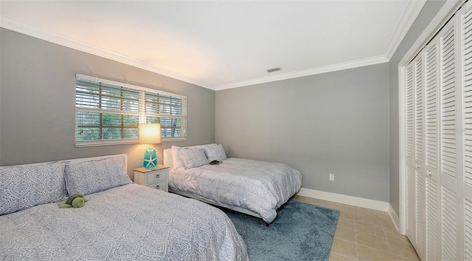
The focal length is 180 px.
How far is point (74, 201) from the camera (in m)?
1.70
